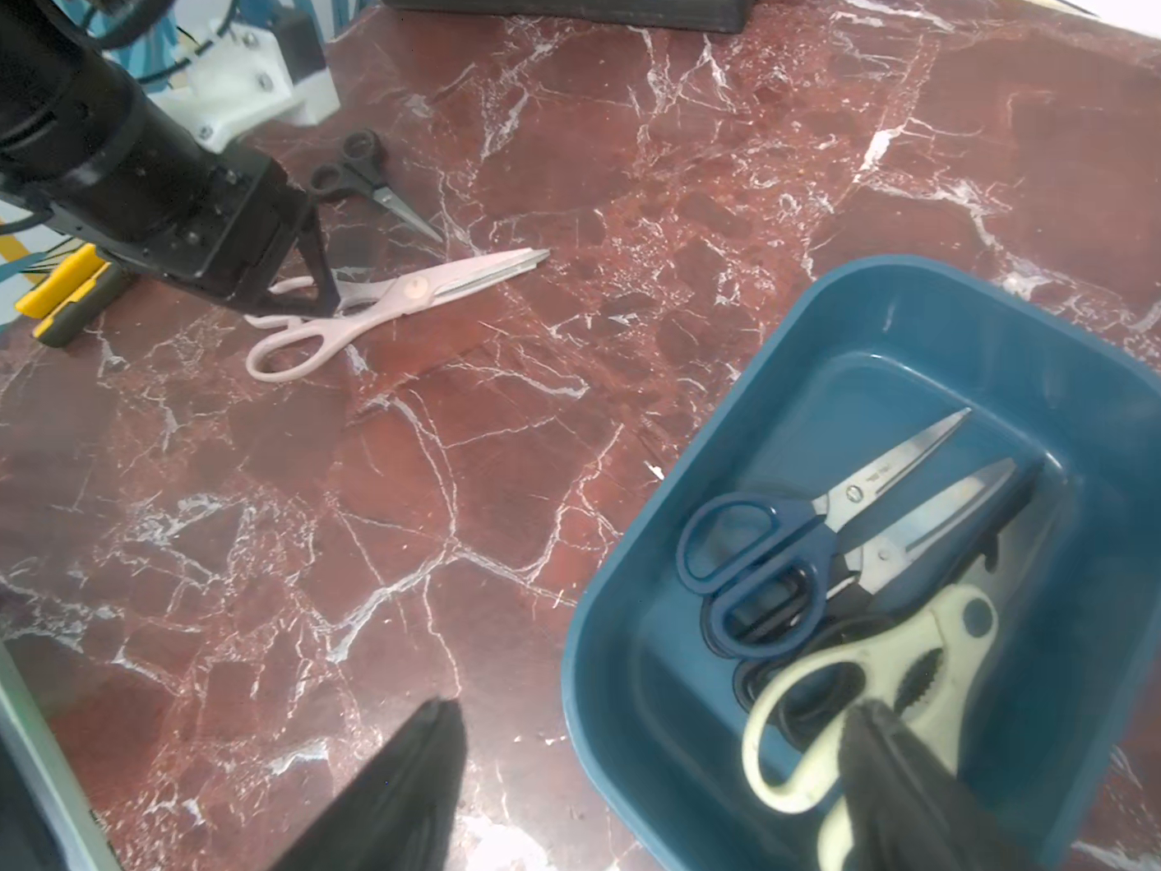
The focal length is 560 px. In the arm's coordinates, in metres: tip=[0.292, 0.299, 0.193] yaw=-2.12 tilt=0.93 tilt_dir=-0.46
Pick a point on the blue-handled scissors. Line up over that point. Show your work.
Blue-handled scissors: pixel (795, 547)
Going straight down, the gripper lands at: (695, 715)
Error right in the image ≈ 0.049 m
Error up in the image ≈ 0.063 m
Image right, in the arm's axes = (cos(yaw), sin(yaw)) = (cos(-2.12), sin(-2.12)) = (-0.522, -0.853)
Image up, in the arm's axes = (-sin(yaw), cos(yaw)) = (0.853, -0.522)
Move = error right × image right + error up × image up = 0.049 × (-0.522, -0.853) + 0.063 × (0.853, -0.522) = (0.028, -0.075) m
Target = tip + move = (0.292, 0.299) + (0.028, -0.075) = (0.320, 0.224) m
Distance to move = √(0.028² + (-0.075)²) = 0.080 m
Lined up to begin with (within 0.02 m)? 0.080 ≥ 0.02, so no
